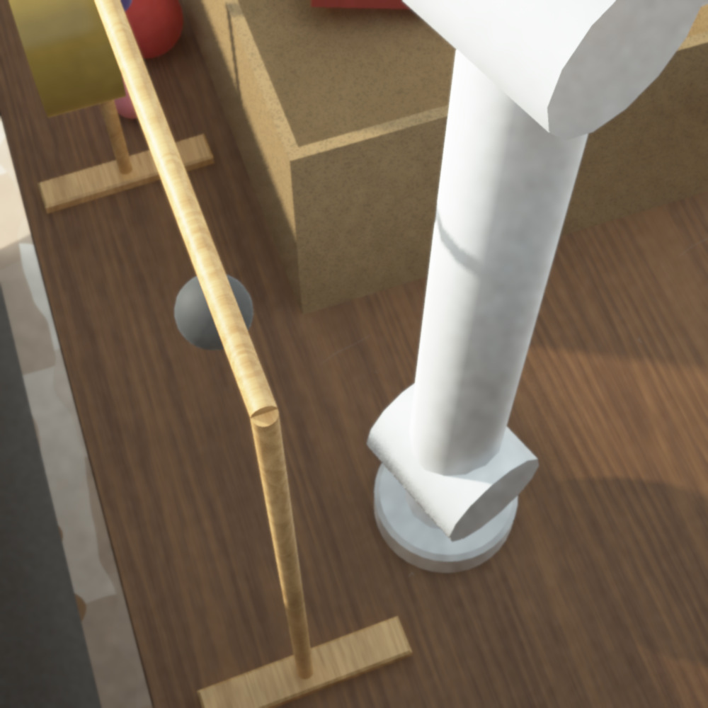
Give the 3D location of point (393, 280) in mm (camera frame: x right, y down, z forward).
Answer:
(34, -65, 1081)

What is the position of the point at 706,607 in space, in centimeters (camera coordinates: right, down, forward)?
(27.2, 19.6, 95.4)

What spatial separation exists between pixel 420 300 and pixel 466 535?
0.256 metres

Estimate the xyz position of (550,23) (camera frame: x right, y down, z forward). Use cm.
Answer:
(7.3, -12.2, 45.7)

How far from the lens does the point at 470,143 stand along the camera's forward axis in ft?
1.825

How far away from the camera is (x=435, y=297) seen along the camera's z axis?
685 mm

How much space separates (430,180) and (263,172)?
0.155 meters

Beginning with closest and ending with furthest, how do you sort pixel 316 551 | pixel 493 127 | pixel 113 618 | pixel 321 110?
1. pixel 493 127
2. pixel 316 551
3. pixel 321 110
4. pixel 113 618

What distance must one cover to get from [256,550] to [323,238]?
0.253 meters

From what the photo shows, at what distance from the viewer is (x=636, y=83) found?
51.2 centimetres

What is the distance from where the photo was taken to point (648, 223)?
1.123 m

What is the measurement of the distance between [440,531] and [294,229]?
260 millimetres

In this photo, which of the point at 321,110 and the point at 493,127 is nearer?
the point at 493,127

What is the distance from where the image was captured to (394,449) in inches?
34.67

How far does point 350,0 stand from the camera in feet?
3.921

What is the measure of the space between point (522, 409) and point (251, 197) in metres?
0.320

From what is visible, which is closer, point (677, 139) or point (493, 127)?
point (493, 127)

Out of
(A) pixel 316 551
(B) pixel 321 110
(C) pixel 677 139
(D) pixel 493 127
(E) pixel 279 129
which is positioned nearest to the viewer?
(D) pixel 493 127

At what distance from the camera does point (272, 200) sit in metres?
1.040

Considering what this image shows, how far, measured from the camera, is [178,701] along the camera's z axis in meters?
0.922

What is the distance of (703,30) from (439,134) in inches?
11.48

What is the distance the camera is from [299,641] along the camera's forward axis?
82.4cm
